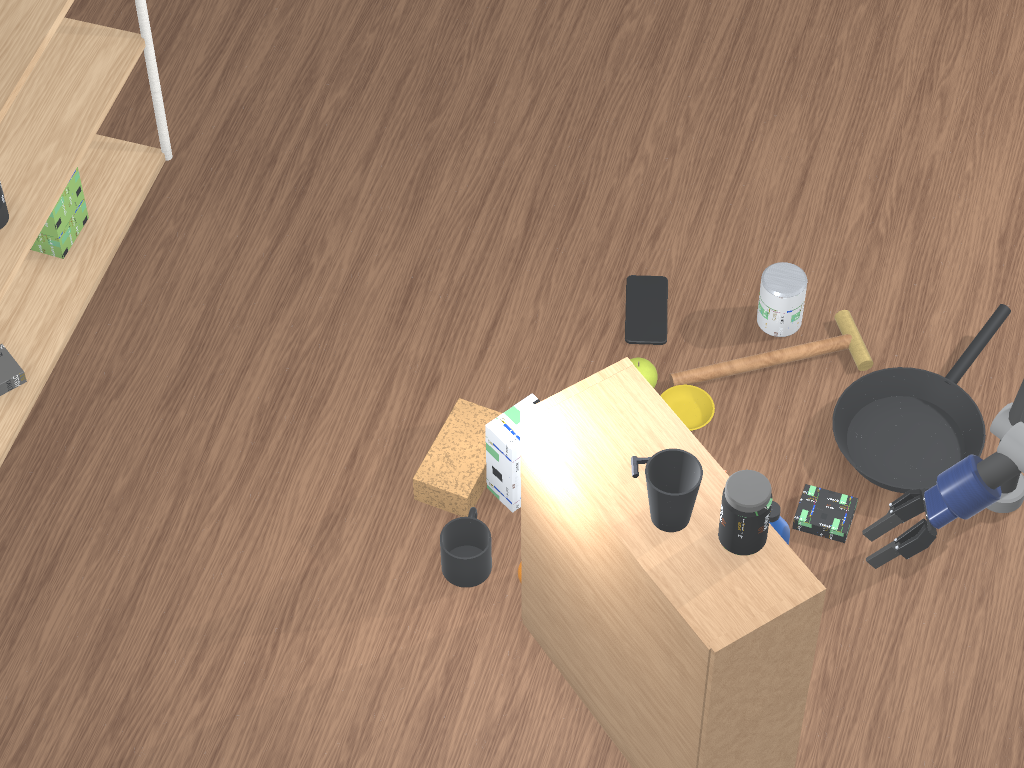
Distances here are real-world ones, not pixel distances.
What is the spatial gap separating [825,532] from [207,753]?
39.17 inches

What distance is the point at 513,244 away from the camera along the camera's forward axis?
4087 mm

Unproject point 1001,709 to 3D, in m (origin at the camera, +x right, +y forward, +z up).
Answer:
(0.716, 3.530, -0.476)

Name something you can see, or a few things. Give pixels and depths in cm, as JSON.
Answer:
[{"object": "hammer", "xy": [785, 355], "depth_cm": 390.7}, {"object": "cup", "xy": [672, 488], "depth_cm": 311.6}]

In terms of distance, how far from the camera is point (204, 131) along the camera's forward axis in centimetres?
425.3

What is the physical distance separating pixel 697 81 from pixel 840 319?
0.606 m

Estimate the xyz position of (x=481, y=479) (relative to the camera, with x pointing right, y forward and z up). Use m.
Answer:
(-0.047, 3.742, -0.148)

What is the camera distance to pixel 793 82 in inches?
169.97

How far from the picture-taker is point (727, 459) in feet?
12.498

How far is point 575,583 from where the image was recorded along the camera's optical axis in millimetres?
3331

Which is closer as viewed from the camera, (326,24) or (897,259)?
(897,259)

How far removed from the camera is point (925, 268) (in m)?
4.049

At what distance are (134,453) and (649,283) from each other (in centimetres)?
89.5

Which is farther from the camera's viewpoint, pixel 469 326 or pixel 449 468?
pixel 469 326

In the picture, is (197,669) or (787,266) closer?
(197,669)

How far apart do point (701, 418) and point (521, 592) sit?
1.555 feet

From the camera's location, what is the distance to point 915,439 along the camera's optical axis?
3826mm

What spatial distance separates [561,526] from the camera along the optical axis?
327.6 centimetres
